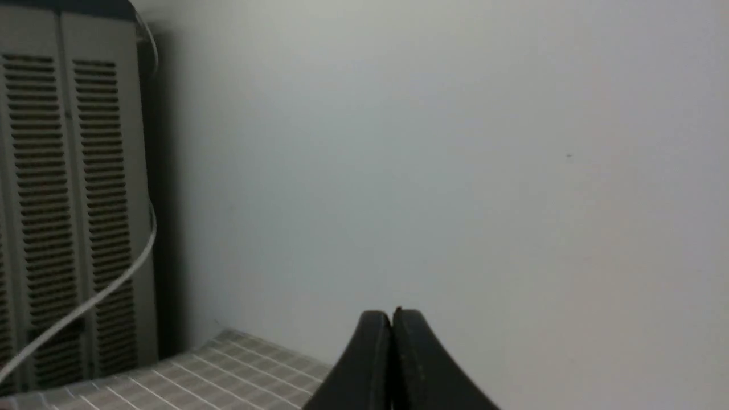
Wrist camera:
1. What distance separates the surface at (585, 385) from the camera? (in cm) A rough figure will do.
About 9 cm.
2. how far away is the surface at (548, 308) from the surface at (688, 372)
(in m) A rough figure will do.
About 0.13 m.
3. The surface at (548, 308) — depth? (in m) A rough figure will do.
About 0.55 m.
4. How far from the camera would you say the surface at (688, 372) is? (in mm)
About 472 mm.
